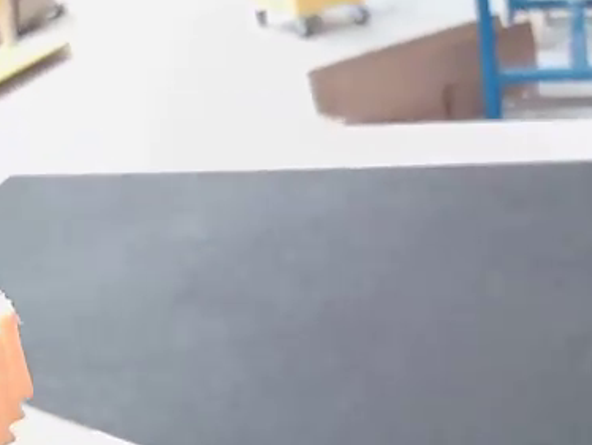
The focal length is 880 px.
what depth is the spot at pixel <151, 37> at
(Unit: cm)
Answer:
511.8
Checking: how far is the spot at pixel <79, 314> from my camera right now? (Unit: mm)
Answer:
768
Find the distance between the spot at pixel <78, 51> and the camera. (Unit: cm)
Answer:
511.2
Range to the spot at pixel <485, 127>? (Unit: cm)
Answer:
107.4
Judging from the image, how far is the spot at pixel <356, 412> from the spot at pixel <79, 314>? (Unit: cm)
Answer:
30.2
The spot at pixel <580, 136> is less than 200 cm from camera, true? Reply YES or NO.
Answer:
YES
